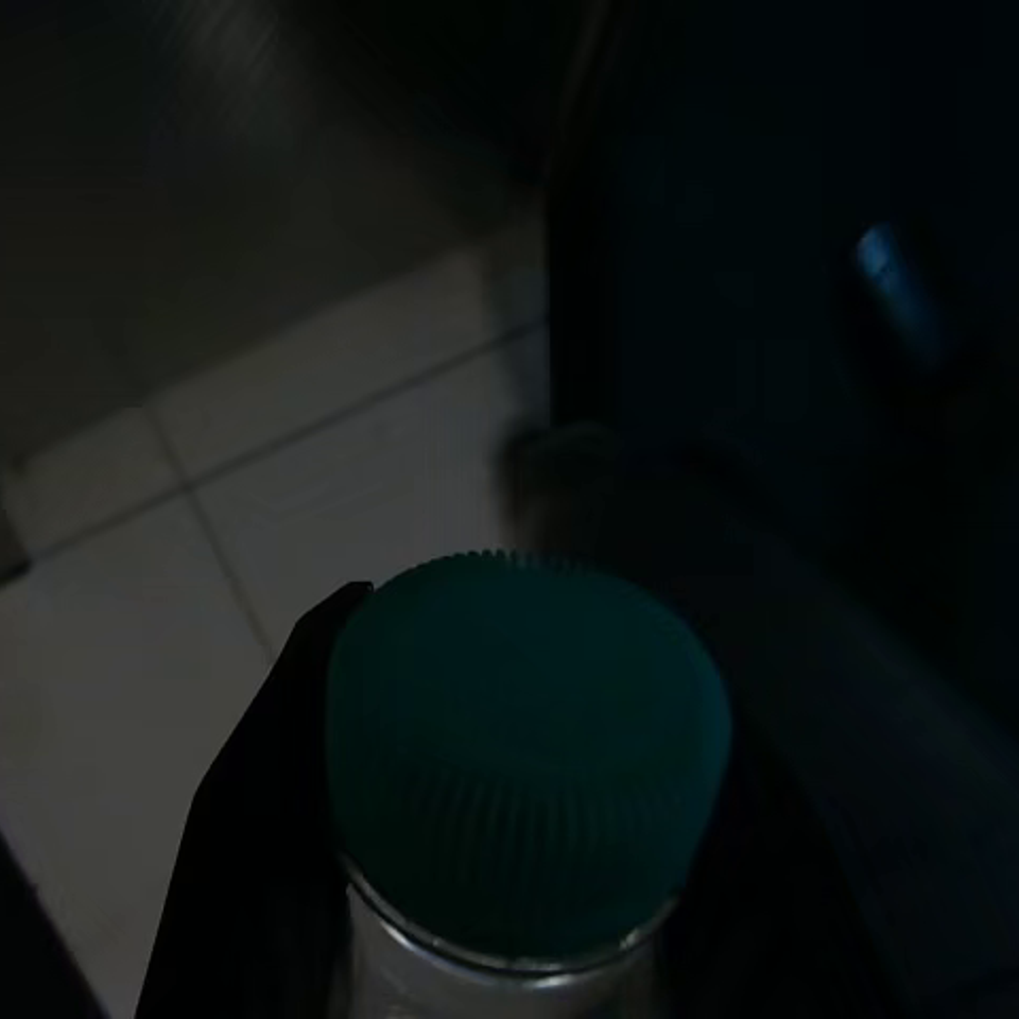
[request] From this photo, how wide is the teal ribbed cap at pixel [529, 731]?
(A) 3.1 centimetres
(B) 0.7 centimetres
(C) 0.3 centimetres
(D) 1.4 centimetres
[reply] (A)
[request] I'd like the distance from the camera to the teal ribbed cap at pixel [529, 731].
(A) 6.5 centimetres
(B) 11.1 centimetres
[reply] (A)
